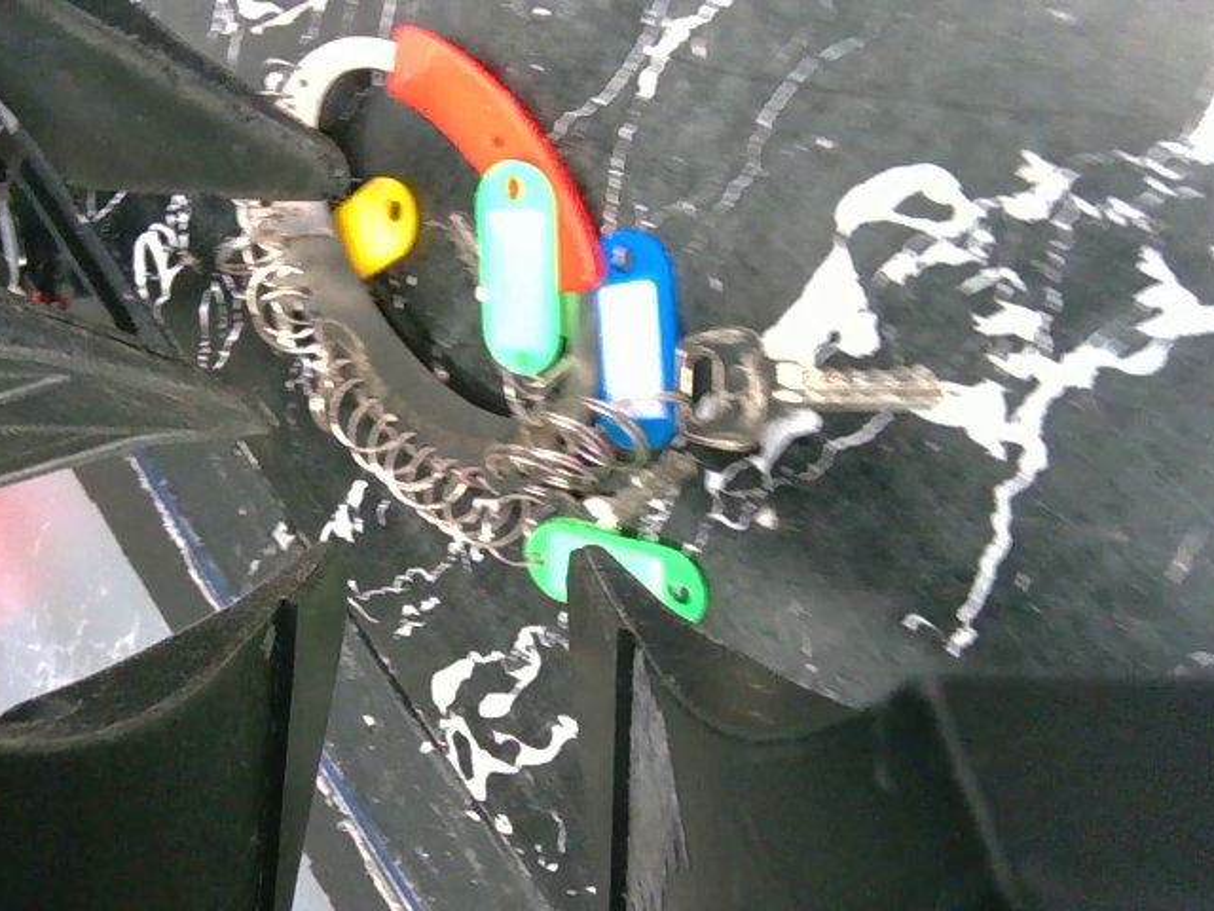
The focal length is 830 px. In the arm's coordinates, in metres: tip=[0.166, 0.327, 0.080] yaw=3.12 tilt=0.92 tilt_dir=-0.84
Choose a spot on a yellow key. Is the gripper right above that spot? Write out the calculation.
Yellow key: pixel (378, 217)
Going straight down, the gripper lands at: (638, 486)
Offset right in the picture ≈ -0.080 m
Offset up in the picture ≈ 0.064 m
Picture right, in the arm's axes = (cos(yaw), sin(yaw)) = (cos(3.12), sin(3.12)) = (-1.000, 0.022)
Picture up, in the arm's axes = (-sin(yaw), cos(yaw)) = (-0.022, -1.000)
Move = offset right × picture right + offset up × picture up = -0.080 × (-1.000, 0.022) + 0.064 × (-0.022, -1.000) = (0.079, -0.066) m
Goal = tip + move = (0.166, 0.327) + (0.079, -0.066) = (0.245, 0.261) m
Distance to move = √(0.079² + (-0.066)²) = 0.103 m
Lined up (within 0.02 m)? 0.103 ≥ 0.02, so no
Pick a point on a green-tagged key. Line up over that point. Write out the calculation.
Green-tagged key: pixel (674, 568)
Going straight down, the gripper lands at: (638, 486)
Offset right in the picture ≈ 0.011 m
Offset up in the picture ≈ -0.017 m
Picture right, in the arm's axes = (cos(yaw), sin(yaw)) = (cos(3.12), sin(3.12)) = (-1.000, 0.022)
Picture up, in the arm's axes = (-sin(yaw), cos(yaw)) = (-0.022, -1.000)
Move = offset right × picture right + offset up × picture up = 0.011 × (-1.000, 0.022) + (-0.017) × (-0.022, -1.000) = (-0.011, 0.017) m
Goal = tip + move = (0.166, 0.327) + (-0.011, 0.017) = (0.155, 0.344) m
Distance to move = √((-0.011)² + 0.017²) = 0.02025 m
Lined up already (within 0.02 m)? 0.02025 ≥ 0.02, so no
